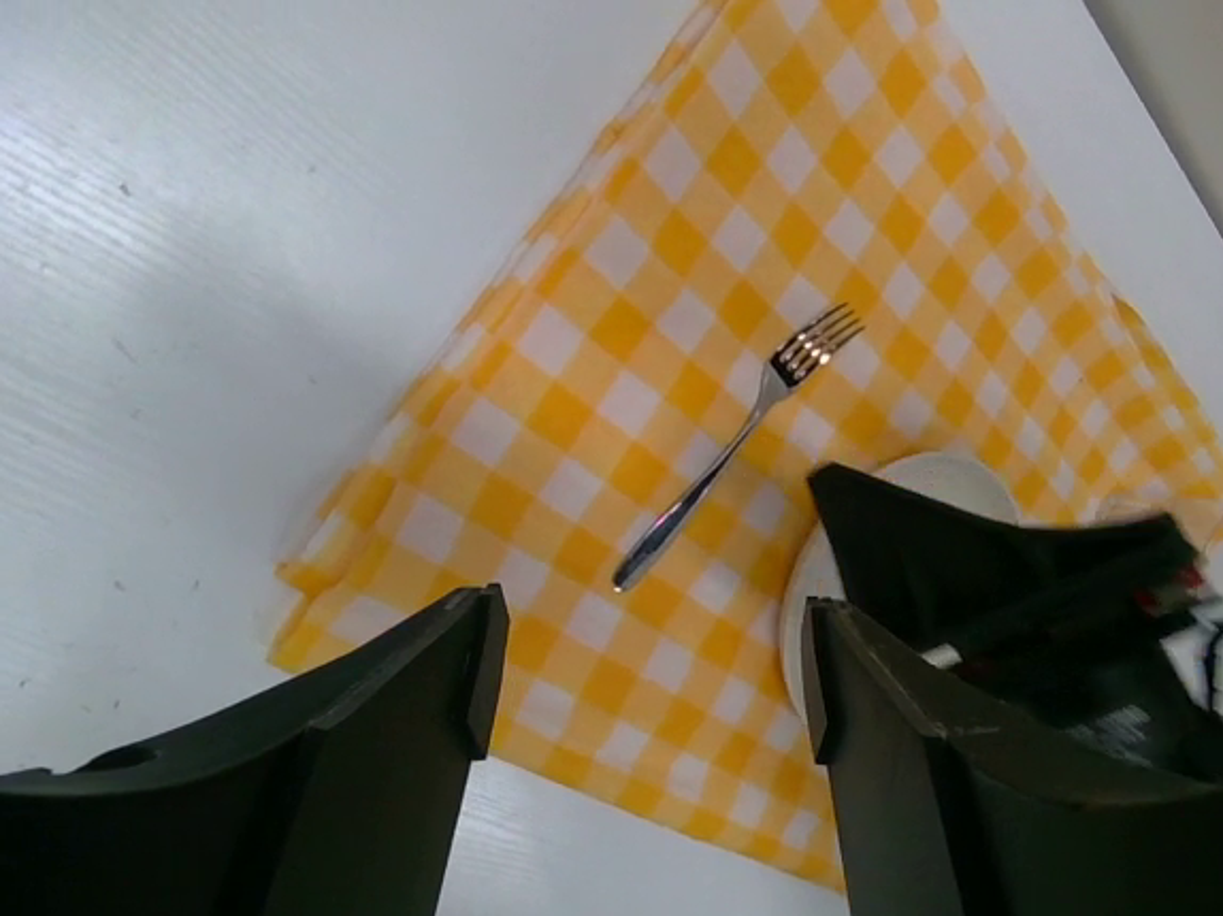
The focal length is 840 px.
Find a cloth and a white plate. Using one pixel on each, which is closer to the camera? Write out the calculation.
Cloth: pixel (812, 154), depth ≈ 42.5 cm
White plate: pixel (944, 478), depth ≈ 51.8 cm
Compare the depths: 42.5 < 51.8
Closer to the camera: cloth
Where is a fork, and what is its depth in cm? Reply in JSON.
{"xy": [812, 346], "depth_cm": 45.5}
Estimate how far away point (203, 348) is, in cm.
32.1
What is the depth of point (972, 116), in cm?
46.8
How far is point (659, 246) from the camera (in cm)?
39.3
